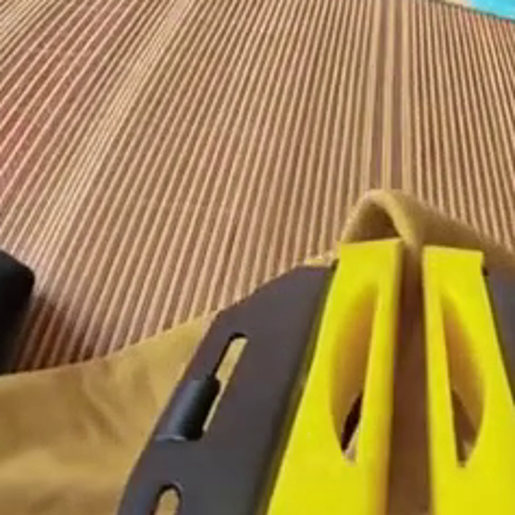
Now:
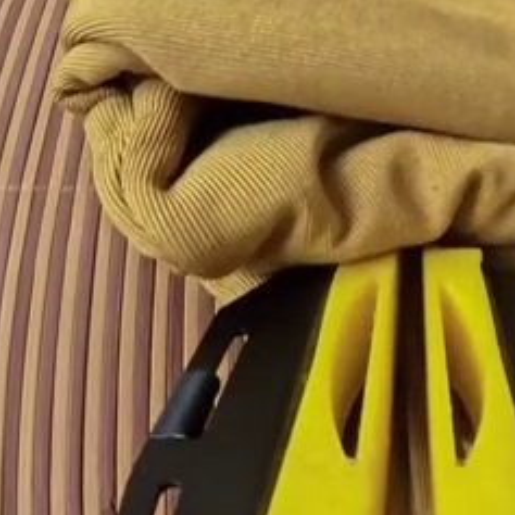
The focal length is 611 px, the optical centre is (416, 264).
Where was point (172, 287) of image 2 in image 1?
out of view
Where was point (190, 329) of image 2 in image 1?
out of view
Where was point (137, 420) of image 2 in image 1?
out of view
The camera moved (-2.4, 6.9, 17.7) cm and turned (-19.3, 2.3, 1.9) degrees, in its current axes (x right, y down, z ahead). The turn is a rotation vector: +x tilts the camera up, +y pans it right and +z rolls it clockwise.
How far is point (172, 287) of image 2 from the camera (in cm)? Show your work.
In image 1: out of view, so can't triangulate
Depth by eye: about 18.5 cm
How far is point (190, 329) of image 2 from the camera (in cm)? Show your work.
In image 1: out of view, so can't triangulate
Depth by eye: about 18.1 cm
